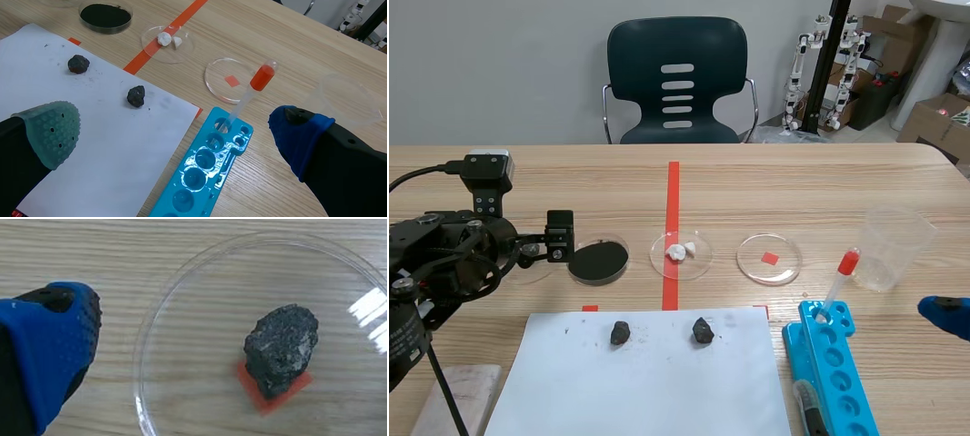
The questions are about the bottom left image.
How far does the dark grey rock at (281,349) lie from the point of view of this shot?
About 15.0 centimeters.

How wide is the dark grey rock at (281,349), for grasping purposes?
About 2.9 centimeters.

